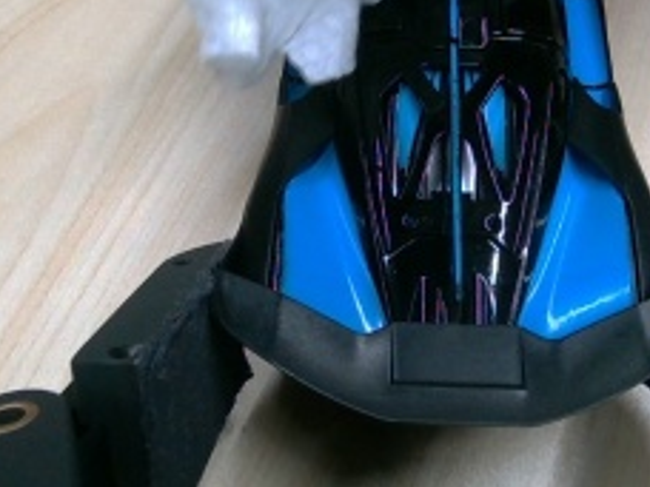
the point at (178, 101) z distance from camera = 14.9 centimetres
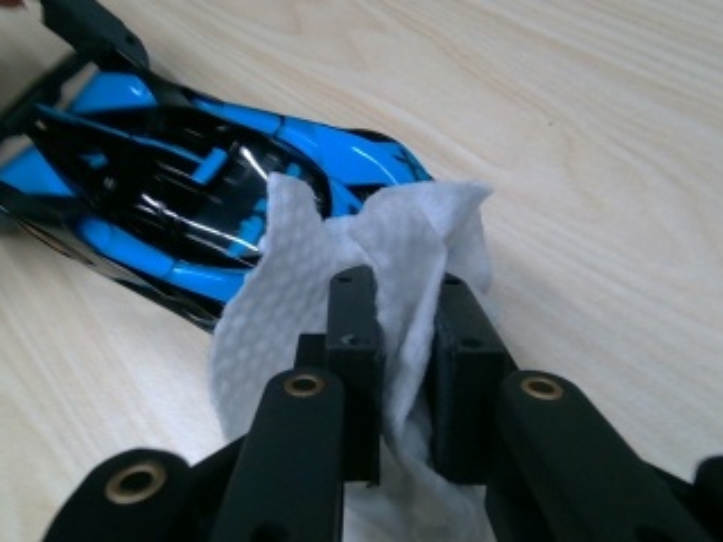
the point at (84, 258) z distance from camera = 14.6 centimetres
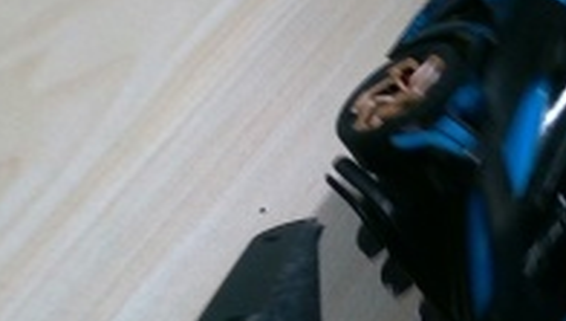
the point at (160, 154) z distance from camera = 16.6 centimetres
